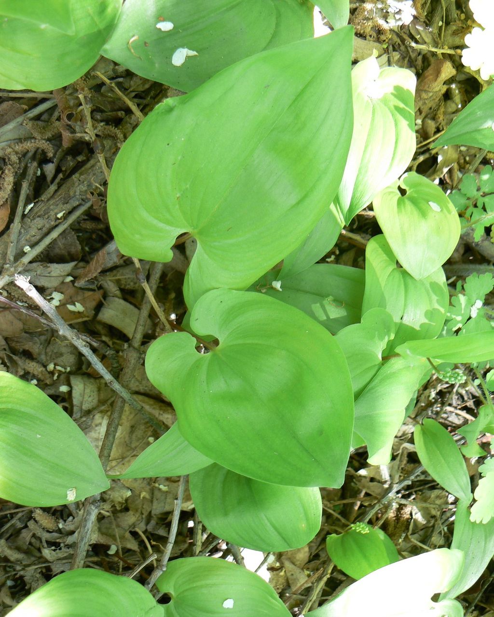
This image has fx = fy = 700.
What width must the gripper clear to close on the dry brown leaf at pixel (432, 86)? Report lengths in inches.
0.5
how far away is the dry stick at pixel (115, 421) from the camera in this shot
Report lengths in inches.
11.1
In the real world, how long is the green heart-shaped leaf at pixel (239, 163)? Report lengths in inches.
3.6
